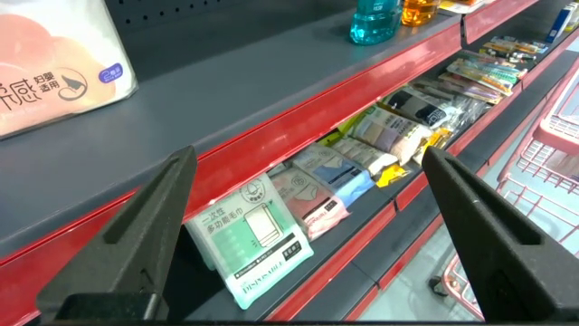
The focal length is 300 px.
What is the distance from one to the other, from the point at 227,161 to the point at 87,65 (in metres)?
0.150

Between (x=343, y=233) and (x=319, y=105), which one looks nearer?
(x=319, y=105)

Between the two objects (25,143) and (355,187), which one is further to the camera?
(355,187)

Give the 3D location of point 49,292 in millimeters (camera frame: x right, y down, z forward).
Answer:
(-54, 28, 66)

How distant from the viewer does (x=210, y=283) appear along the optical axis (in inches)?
22.93

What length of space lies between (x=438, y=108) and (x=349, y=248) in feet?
1.570

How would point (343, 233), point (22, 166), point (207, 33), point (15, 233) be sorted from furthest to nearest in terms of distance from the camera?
point (343, 233) → point (207, 33) → point (22, 166) → point (15, 233)

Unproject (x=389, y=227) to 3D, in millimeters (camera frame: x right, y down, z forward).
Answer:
(381, 233, 1126)

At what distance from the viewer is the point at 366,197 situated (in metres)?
0.742

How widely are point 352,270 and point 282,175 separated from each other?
493mm

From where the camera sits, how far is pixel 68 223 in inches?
7.51

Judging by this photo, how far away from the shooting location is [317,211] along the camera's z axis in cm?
66.8

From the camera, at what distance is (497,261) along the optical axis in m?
0.082

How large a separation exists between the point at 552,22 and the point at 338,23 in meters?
1.598

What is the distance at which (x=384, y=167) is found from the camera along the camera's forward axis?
78.4 cm

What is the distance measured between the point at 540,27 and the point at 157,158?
6.309 ft

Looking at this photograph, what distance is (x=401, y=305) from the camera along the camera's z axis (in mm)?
1057

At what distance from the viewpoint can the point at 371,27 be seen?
0.360m

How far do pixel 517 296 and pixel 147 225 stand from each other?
0.100 m

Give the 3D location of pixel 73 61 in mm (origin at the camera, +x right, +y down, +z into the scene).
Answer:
(-183, -89, 249)

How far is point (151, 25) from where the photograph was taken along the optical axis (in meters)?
0.448

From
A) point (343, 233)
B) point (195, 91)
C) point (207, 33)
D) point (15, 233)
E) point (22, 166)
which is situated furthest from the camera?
point (343, 233)

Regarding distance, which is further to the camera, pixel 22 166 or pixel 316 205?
pixel 316 205
